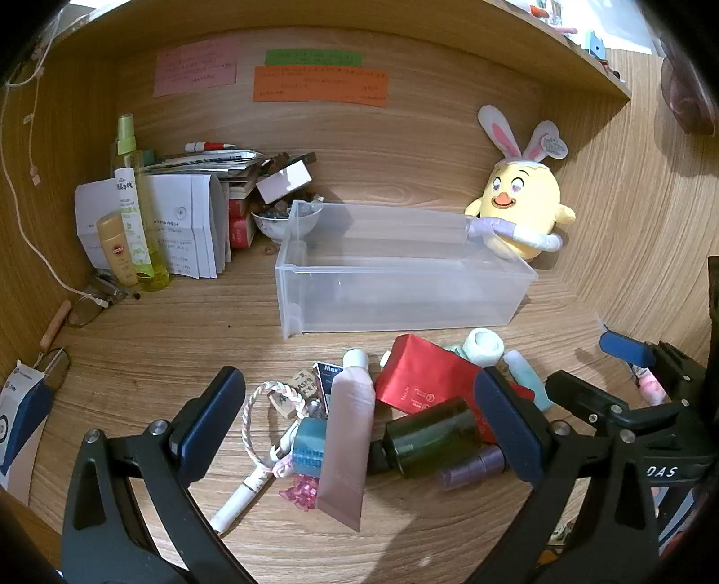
depth of the white tape roll at [483, 346]	9.1 in
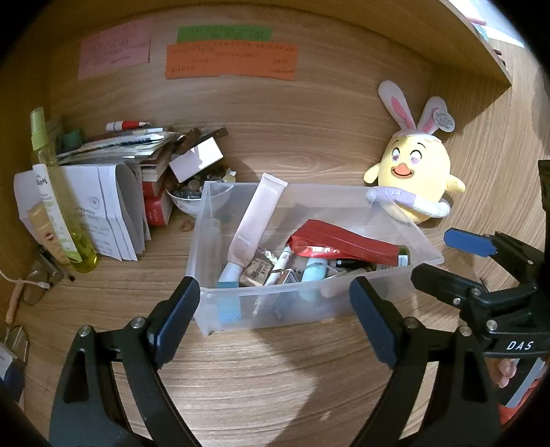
depth of the red packet at [340, 242]	9.1 in
